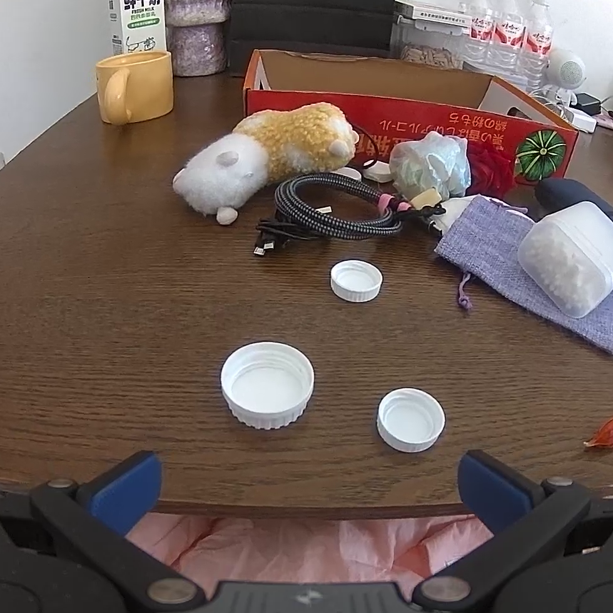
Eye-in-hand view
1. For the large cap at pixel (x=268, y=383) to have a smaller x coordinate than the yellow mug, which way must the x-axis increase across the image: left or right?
Left
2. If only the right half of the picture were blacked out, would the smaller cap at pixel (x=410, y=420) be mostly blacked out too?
Yes
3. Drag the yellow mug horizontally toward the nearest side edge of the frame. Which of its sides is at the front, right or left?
Left
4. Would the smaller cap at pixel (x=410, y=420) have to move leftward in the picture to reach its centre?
Yes
